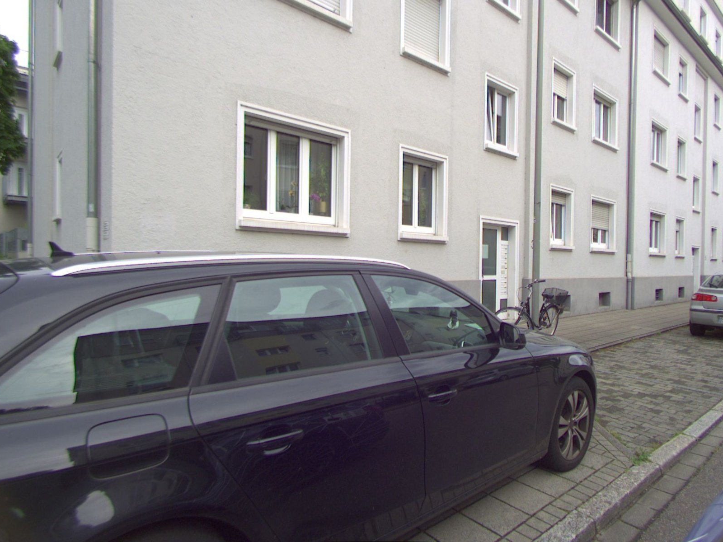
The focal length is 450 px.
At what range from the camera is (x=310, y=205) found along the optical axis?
7093mm

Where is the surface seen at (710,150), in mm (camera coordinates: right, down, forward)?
(15820, -5275, 19714)

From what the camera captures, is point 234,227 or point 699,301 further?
point 699,301

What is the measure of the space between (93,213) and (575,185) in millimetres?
11161

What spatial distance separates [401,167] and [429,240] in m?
1.39

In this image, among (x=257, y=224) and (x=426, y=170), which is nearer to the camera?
(x=257, y=224)

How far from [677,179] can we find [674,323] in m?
8.54

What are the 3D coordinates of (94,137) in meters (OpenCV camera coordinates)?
(-3.12, -1.51, 5.36)

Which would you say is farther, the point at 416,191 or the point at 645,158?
the point at 645,158

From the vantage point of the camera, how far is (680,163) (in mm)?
17844

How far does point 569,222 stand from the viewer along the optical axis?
12.0 meters

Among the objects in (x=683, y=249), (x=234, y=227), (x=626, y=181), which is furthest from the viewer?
(x=683, y=249)

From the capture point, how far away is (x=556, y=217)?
12.1 metres

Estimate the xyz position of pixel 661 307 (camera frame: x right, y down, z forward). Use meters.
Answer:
(9.87, 1.15, 14.40)

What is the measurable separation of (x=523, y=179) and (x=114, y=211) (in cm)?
862

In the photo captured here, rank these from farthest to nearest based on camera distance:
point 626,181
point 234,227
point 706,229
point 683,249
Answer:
point 706,229
point 683,249
point 626,181
point 234,227

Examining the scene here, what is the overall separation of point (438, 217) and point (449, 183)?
678 millimetres

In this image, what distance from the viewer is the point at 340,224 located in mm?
7099

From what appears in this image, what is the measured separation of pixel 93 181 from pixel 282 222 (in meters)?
2.25

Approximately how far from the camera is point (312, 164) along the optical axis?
23.9 feet

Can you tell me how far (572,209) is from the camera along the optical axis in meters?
11.9

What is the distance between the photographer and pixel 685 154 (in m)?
17.8

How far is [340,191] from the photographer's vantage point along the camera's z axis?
7073 millimetres
